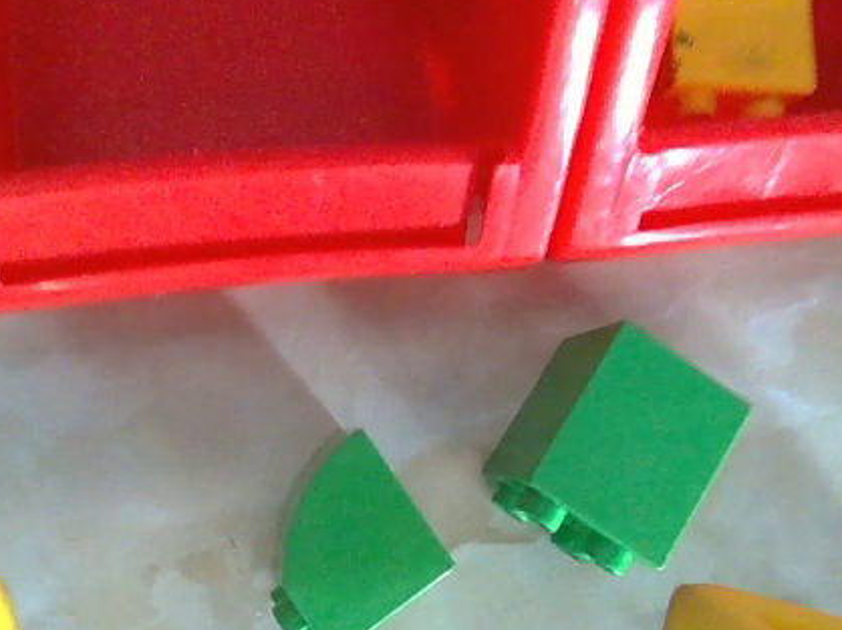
**What does the green brick at (613, 451) measure across? Use mm. Roughly is fine. Number only.**
42

**Out of the green brick at (613, 451) and the shallow red plastic tray at (115, 69), which one is the farther away?**
shallow red plastic tray

**How far would I have to move to get from the green brick at (613, 451) to the shallow red plastic tray at (115, 69) in a straight line? Use mm. Roughly is fine. Number only.**
138

